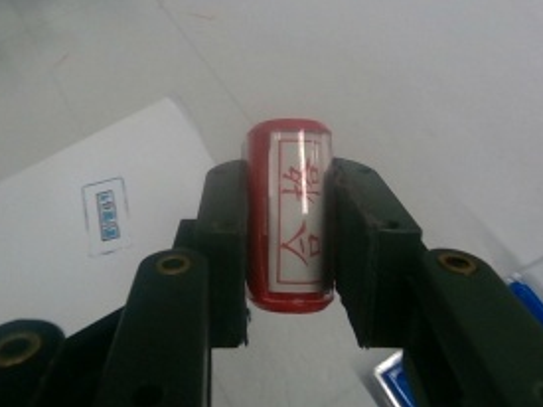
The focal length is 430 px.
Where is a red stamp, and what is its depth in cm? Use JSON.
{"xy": [289, 222], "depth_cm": 9.5}
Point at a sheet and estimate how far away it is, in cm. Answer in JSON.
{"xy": [60, 232], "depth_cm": 23.4}
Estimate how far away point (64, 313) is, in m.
0.214
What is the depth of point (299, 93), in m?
0.275
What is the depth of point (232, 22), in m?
0.305
